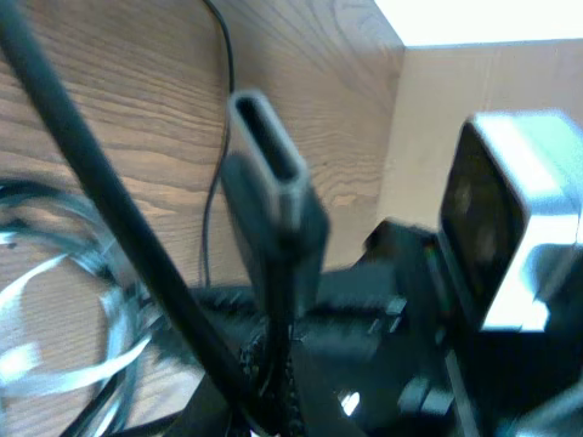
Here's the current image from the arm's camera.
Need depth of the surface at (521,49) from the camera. ~79 cm
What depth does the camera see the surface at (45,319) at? ~26 cm
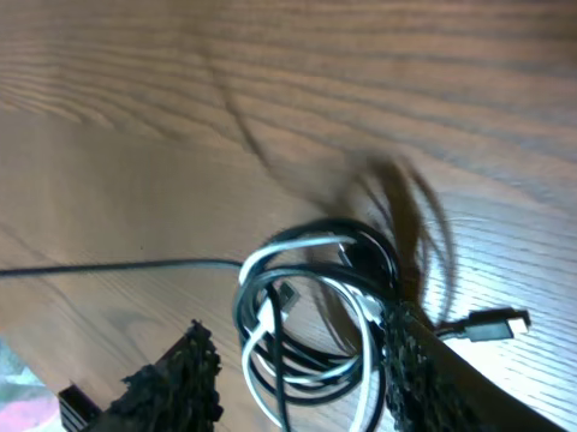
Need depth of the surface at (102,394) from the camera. ~51 cm
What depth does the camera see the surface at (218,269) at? ~31 cm
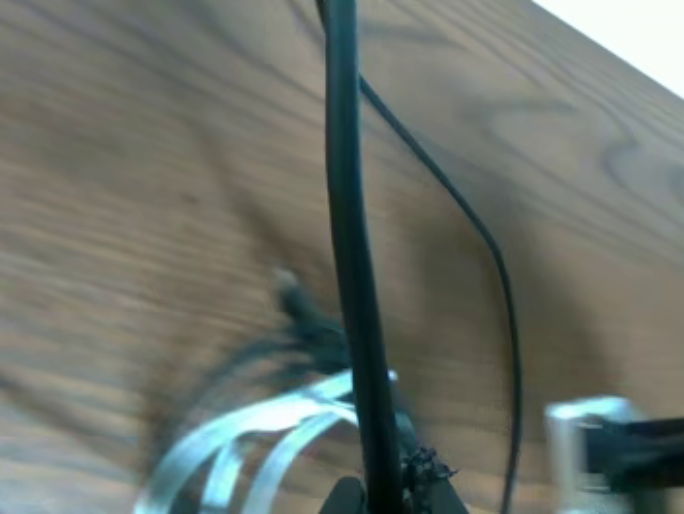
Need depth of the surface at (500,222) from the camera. ~40 cm
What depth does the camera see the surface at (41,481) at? ~25 cm
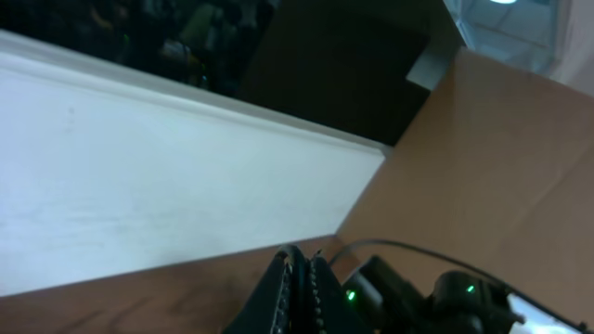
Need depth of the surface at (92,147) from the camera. ~40 cm
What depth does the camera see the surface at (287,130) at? ~64 cm
